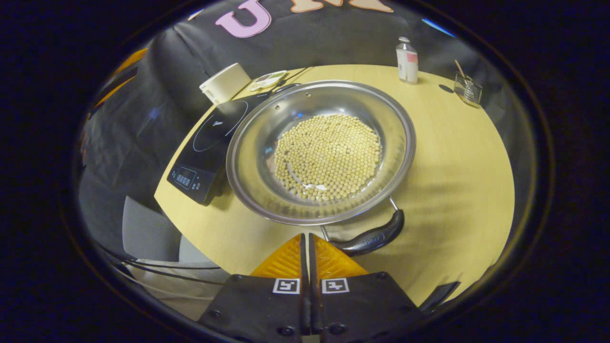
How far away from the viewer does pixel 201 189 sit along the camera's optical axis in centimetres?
24.0

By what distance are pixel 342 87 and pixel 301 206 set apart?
0.801 ft

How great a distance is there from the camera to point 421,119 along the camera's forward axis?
0.227 meters

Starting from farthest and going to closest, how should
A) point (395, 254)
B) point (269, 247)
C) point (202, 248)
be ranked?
point (202, 248) > point (269, 247) > point (395, 254)

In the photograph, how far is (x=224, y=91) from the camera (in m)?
0.470

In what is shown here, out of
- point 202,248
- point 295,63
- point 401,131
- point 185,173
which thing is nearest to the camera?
point 401,131

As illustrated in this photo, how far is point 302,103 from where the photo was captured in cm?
27.5

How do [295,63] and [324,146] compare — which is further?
[295,63]

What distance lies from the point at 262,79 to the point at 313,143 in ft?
1.584

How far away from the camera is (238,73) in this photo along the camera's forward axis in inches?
18.98

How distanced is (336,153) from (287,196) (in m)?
0.112

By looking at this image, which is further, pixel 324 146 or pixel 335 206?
pixel 324 146

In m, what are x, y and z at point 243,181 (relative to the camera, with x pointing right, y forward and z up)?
(-0.091, 0.209, -0.011)

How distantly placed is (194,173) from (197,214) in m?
0.109

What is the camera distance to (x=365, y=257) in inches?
6.27

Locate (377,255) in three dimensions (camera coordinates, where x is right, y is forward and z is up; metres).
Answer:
(0.091, 0.156, -0.117)

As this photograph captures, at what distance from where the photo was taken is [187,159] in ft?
0.991

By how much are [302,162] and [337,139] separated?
0.255ft

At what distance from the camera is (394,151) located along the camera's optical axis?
0.189 m

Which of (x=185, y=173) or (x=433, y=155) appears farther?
(x=185, y=173)

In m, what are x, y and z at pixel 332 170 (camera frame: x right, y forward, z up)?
(0.041, 0.233, 0.008)

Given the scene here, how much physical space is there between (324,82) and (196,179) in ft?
1.110

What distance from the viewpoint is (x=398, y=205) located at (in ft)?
0.584
